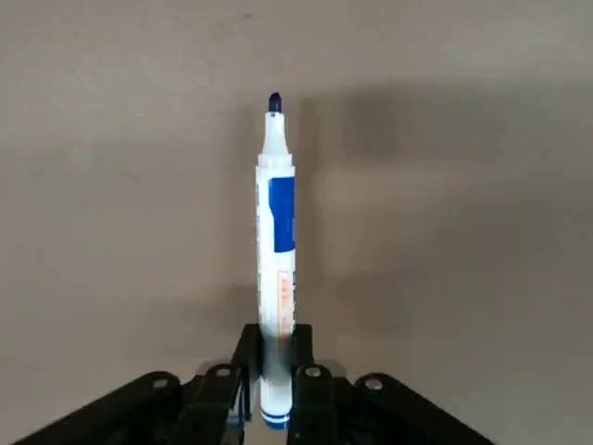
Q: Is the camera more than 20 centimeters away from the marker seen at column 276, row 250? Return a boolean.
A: False
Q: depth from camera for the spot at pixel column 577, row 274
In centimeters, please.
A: 17.6 centimeters
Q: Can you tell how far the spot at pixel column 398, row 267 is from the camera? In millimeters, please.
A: 175 millimeters
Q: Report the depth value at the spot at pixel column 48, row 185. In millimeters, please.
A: 163 millimeters
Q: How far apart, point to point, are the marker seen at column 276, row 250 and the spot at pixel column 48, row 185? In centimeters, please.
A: 11.5 centimeters
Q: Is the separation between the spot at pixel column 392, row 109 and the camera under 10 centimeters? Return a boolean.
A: False
